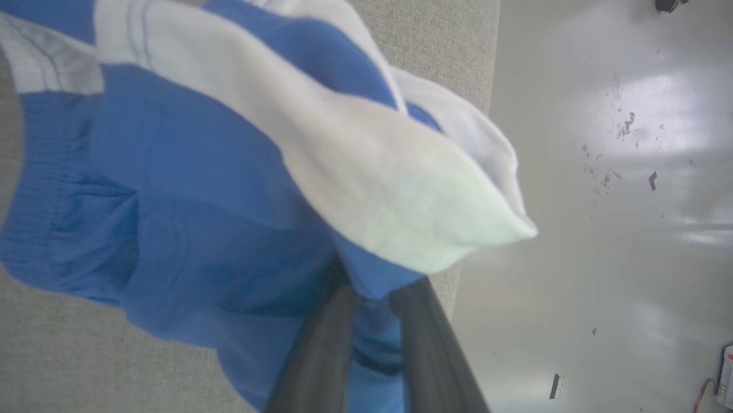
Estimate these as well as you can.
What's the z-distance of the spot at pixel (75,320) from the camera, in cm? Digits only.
12.0
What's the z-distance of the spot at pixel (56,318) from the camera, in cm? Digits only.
11.6
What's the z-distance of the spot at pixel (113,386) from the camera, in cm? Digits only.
13.1
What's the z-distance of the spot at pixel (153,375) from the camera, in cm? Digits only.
14.2
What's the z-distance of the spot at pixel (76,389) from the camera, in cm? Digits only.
12.1
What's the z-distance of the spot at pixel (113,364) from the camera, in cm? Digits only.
13.1
